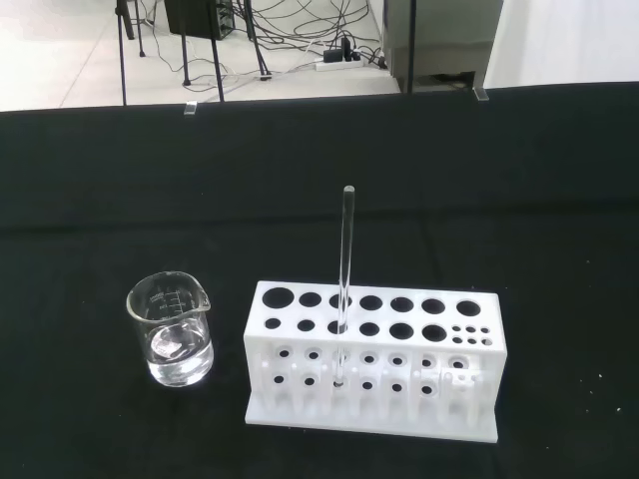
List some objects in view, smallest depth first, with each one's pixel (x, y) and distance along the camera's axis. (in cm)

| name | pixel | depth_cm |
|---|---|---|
| glass stirring rod | [348, 192] | 42.5 |
| white test tube rack | [419, 362] | 53.6 |
| glass beaker | [168, 309] | 61.6 |
| white power strip | [320, 66] | 285.2 |

